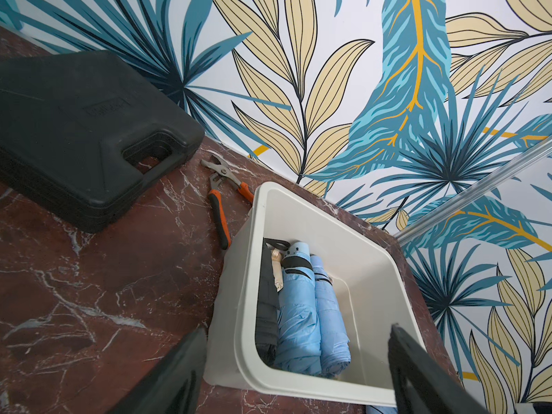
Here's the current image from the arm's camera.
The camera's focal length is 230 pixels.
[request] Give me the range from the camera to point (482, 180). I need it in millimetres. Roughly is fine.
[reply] 733 mm
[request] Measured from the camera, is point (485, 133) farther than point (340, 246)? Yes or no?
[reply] yes
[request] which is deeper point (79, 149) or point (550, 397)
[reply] point (550, 397)
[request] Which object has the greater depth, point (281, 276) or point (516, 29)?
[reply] point (516, 29)
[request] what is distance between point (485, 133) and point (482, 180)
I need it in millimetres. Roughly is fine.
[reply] 201 mm
